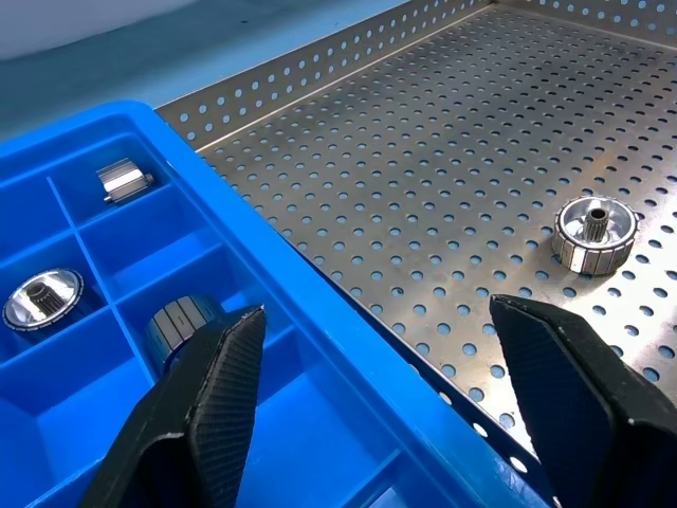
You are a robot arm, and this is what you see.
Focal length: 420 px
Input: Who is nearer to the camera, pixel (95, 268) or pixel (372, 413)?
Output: pixel (372, 413)
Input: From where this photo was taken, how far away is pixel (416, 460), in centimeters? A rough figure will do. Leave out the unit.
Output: 12
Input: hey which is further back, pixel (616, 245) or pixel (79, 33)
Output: pixel (79, 33)
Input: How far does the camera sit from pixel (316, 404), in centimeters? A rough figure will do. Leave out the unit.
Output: 17
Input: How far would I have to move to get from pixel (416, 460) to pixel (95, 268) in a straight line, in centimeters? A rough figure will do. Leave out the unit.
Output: 16
